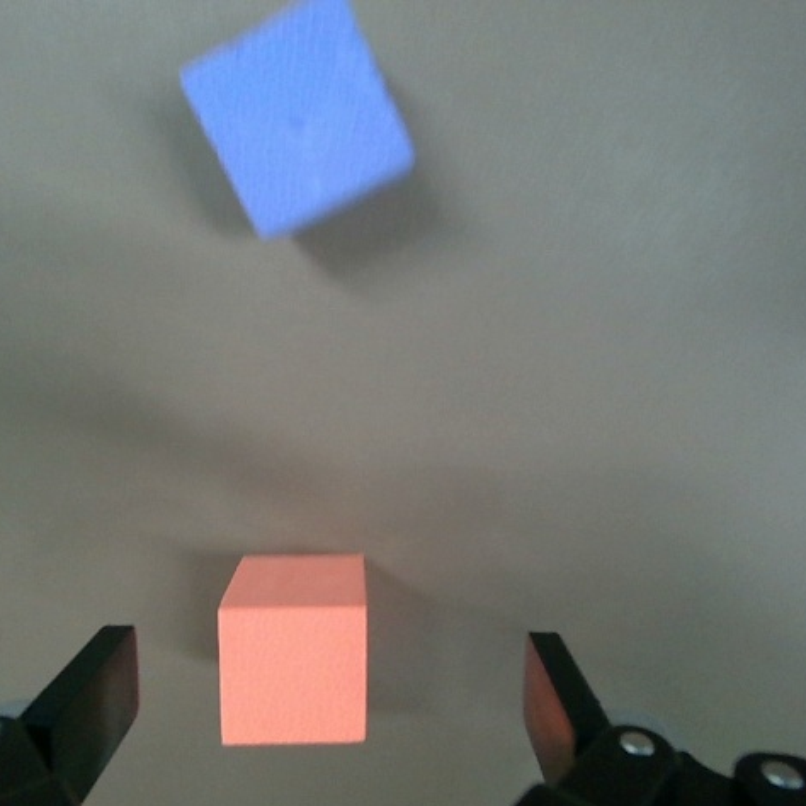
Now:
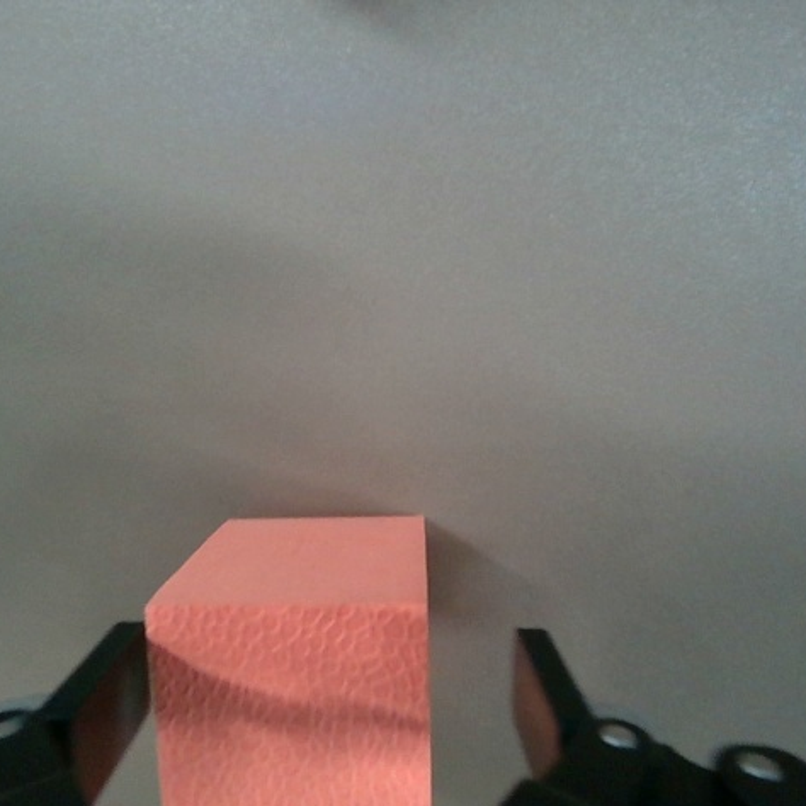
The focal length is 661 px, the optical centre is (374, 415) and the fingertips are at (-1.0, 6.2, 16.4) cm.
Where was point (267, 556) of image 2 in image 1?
[273, 585]
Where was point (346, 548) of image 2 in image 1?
[316, 577]
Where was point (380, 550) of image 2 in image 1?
[337, 575]
